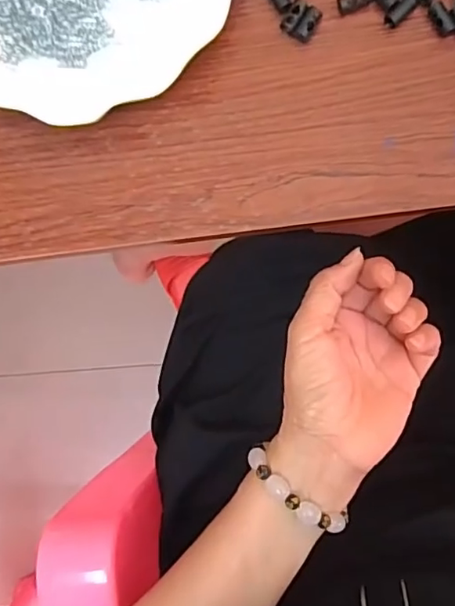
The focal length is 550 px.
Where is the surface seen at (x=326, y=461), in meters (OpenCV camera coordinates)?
(0.053, 0.085, 0.290)

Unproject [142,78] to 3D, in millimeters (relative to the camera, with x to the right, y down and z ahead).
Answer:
(-45, -121, 305)

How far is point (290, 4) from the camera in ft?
1.02

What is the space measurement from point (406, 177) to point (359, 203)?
0.099 ft

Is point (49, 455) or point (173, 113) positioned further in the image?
point (49, 455)

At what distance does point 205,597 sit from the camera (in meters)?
0.29

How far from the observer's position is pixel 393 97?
1.023 ft

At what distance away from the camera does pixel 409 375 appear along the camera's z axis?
326 mm

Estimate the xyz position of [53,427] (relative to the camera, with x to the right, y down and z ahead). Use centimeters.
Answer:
(-27.4, 19.9, 90.8)

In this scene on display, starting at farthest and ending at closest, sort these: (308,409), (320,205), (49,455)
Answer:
(49,455) → (320,205) → (308,409)

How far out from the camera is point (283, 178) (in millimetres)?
318

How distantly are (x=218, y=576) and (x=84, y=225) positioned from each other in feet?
0.68

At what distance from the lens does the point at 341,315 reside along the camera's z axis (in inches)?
12.71

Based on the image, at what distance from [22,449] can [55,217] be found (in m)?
0.66

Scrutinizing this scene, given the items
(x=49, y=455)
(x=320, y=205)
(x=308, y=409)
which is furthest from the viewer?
(x=49, y=455)

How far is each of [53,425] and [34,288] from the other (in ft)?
0.72

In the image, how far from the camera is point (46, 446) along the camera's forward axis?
0.90 meters

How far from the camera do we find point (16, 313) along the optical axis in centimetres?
90.9

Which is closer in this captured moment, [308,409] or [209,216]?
[308,409]

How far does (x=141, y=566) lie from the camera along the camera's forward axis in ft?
1.20

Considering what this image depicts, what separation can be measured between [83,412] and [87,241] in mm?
654

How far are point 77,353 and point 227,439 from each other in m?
0.58

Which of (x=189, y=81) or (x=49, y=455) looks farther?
(x=49, y=455)
